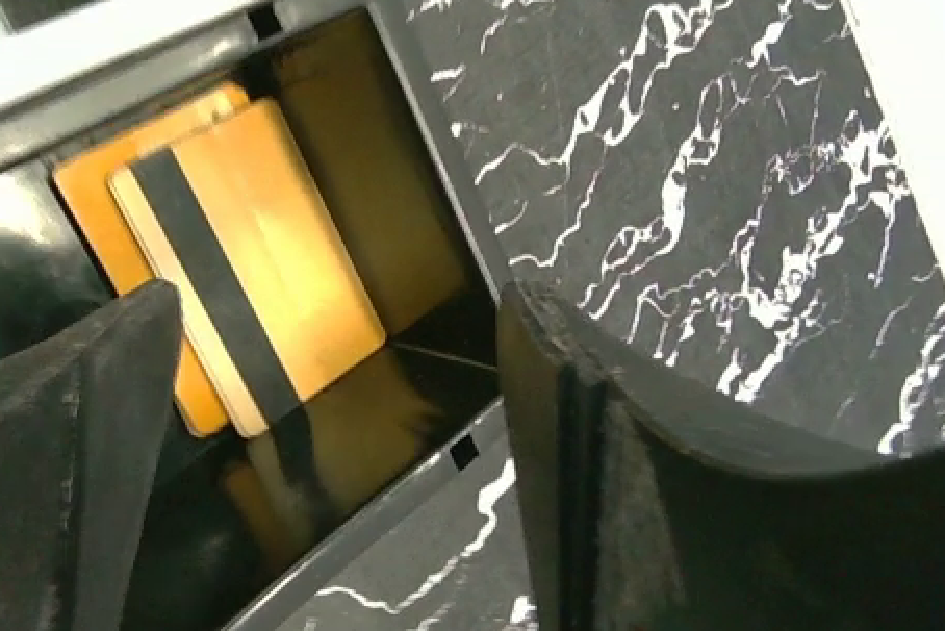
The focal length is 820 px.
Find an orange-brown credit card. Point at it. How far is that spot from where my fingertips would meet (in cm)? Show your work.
Where the fingertips would meet: at (337, 294), depth ≈ 14.9 cm
Orange-brown credit card: at (225, 213), depth ≈ 23.5 cm
Ahead = object depth − fingertip depth = 23.5 − 14.9 = 8.6 cm
Right of the fingertips ≈ -3.7 cm
Down from the fingertips ≈ -1.3 cm
Distance = √(ahead² + right² + down²) = √(8.6² + (-3.7)² + (-1.3)²) = 9.5 cm
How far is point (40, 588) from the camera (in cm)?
8.5
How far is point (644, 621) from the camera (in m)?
0.08
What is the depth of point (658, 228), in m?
0.35
